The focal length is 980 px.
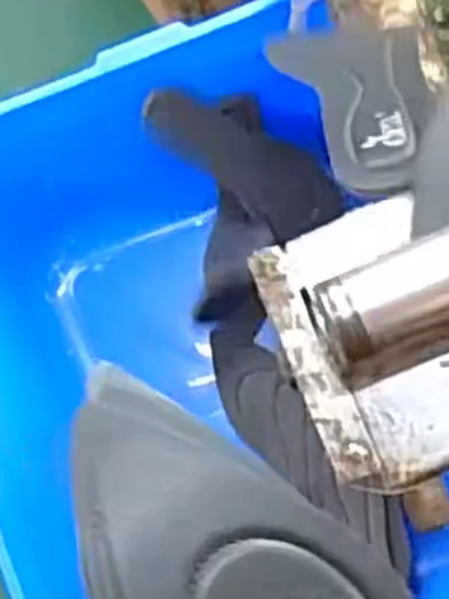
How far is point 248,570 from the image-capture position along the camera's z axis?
0.312 meters

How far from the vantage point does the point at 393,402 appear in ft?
1.410

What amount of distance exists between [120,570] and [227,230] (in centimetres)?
68.3

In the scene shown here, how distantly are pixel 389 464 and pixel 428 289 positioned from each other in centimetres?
8.2

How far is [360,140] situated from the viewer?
48.1cm

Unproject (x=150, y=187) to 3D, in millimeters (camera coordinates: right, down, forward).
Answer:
(-70, -103, 929)

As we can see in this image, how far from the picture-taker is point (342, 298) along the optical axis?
1.284 feet

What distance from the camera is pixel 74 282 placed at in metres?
0.974

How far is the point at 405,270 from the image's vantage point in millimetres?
397

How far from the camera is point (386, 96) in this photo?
19.80 inches

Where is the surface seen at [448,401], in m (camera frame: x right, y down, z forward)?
(0.097, 0.045, 0.429)

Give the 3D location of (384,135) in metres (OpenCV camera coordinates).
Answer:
(0.075, -0.076, 0.476)

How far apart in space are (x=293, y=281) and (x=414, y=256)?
6.2 centimetres

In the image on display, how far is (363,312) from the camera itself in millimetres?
388

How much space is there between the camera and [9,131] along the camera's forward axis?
2.769 ft
